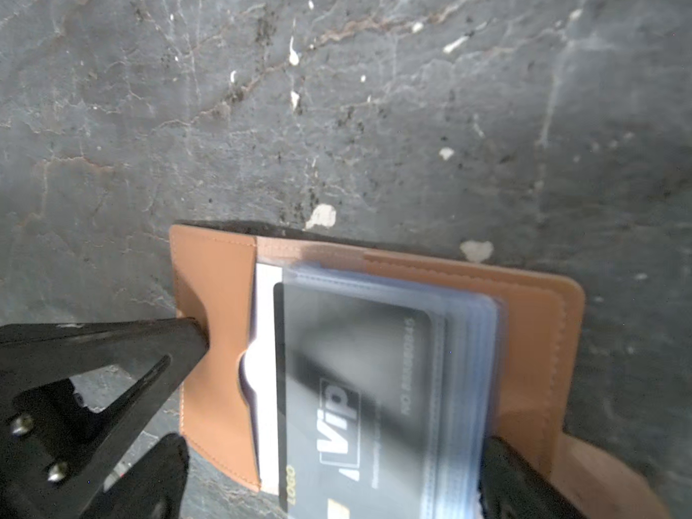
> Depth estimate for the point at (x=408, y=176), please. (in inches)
Its depth is about 4.1 inches.
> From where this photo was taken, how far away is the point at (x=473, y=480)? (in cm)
That's 9.7 centimeters.
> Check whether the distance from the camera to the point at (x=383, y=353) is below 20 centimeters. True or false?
true
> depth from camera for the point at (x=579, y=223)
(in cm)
Roughly 8.6 centimeters from the viewpoint.
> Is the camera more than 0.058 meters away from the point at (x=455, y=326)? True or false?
true
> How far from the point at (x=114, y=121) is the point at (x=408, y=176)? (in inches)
Roughly 6.1 inches.
